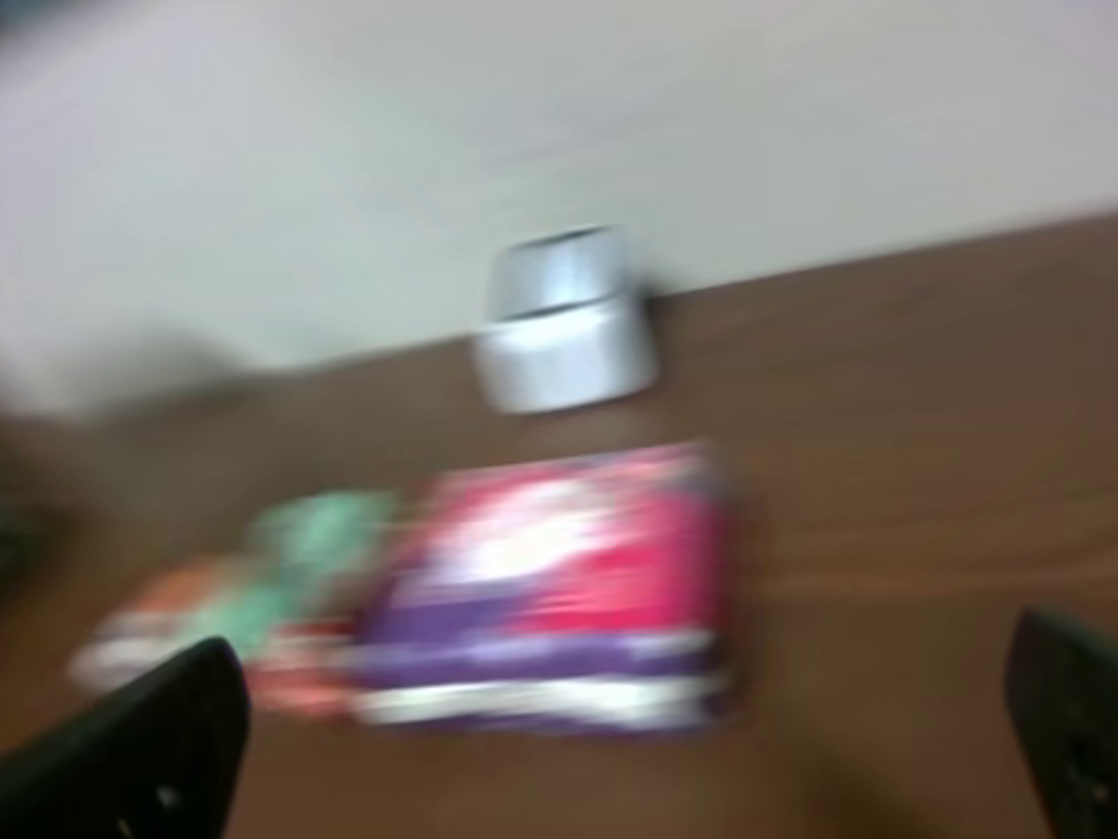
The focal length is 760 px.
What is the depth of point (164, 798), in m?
0.081
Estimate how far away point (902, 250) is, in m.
0.564
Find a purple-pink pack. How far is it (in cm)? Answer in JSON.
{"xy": [539, 618], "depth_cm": 27.4}
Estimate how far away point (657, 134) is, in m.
0.566
